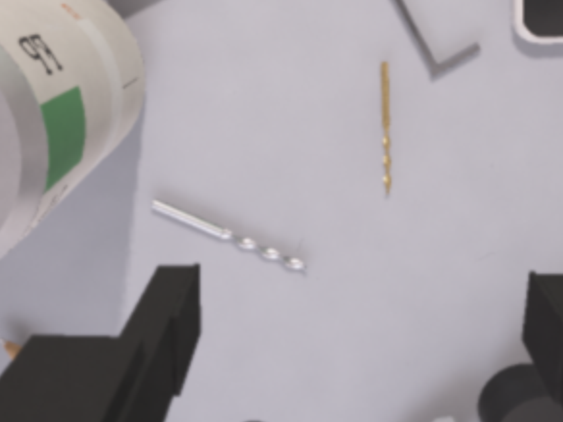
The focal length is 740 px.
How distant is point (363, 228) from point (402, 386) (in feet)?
0.239

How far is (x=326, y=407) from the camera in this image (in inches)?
12.40

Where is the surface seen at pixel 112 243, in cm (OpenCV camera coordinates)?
(-6.5, 1.3, 29.3)

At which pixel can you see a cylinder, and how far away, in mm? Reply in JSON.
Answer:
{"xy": [521, 403], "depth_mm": 284}

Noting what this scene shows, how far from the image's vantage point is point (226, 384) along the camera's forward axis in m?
0.312

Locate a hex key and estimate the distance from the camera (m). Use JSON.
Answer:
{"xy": [409, 20], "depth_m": 0.263}

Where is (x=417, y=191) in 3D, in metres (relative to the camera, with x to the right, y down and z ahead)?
(0.053, -0.008, 0.286)

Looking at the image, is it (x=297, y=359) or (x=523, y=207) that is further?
(x=297, y=359)

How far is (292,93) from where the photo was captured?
0.275 m

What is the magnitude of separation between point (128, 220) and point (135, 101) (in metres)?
0.055

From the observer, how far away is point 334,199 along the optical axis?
28.7 centimetres

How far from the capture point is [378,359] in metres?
0.308

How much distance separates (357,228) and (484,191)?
0.171 feet

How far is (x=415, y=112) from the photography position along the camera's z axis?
0.907ft

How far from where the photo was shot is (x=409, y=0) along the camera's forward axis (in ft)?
0.866

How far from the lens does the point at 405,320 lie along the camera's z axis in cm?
30.3

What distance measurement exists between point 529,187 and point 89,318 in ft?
0.598
